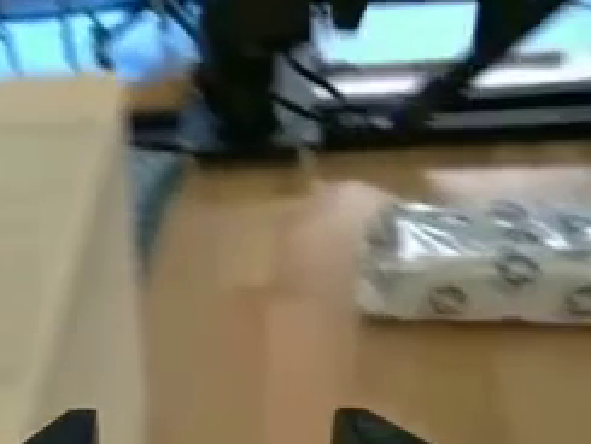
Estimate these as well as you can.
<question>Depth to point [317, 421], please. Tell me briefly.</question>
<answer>Depth: 19.2 inches.</answer>
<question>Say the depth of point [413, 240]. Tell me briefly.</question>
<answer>About 22.3 inches from the camera.</answer>
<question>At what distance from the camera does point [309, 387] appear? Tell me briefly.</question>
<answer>Maybe 20.1 inches.</answer>
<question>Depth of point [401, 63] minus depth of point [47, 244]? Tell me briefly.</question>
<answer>by 17.7 inches</answer>
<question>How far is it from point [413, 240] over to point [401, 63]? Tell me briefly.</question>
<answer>Best guess: 14.6 inches.</answer>
